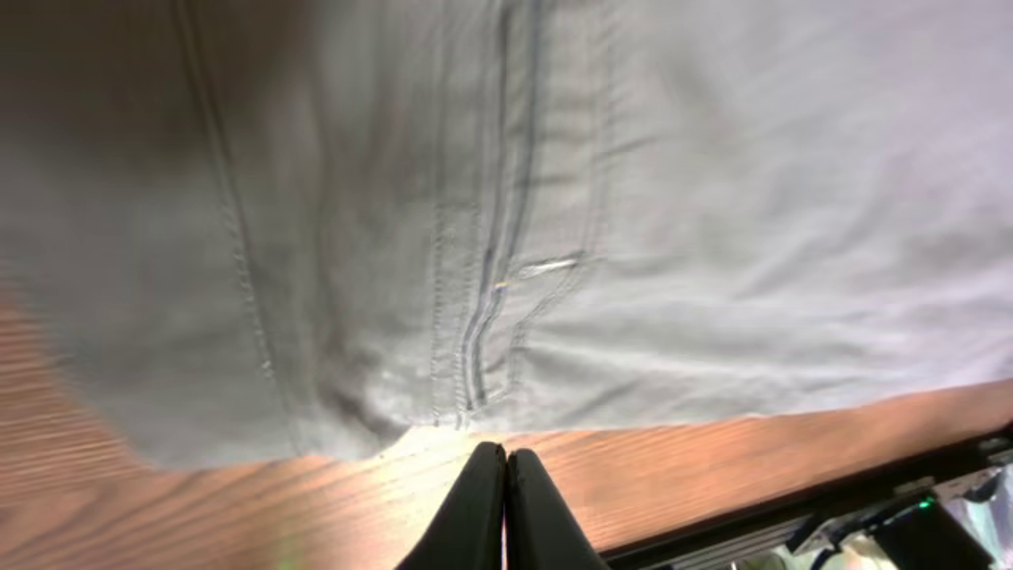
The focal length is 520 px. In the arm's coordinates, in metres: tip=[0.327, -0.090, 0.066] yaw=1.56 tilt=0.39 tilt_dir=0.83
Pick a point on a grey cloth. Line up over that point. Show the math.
Grey cloth: at (385, 216)
Spot straight below the gripper: (430, 239)
Error right in the picture ≈ -0.011 m
Error up in the picture ≈ 0.009 m
Picture right, in the arm's axes = (cos(yaw), sin(yaw)) = (cos(1.56), sin(1.56)) = (0.011, 1.000)
Picture up, in the arm's axes = (-sin(yaw), cos(yaw)) = (-1.000, 0.011)
Move = error right × picture right + error up × picture up = -0.011 × (0.011, 1.000) + 0.009 × (-1.000, 0.011) = (-0.009, -0.011) m
New position = tip + move = (0.327, -0.090) + (-0.009, -0.011) = (0.318, -0.101) m
Distance to move = √((-0.009)² + (-0.011)²) = 0.014 m
Lined up before moving (within 0.02 m)? 0.014 < 0.02, so yes
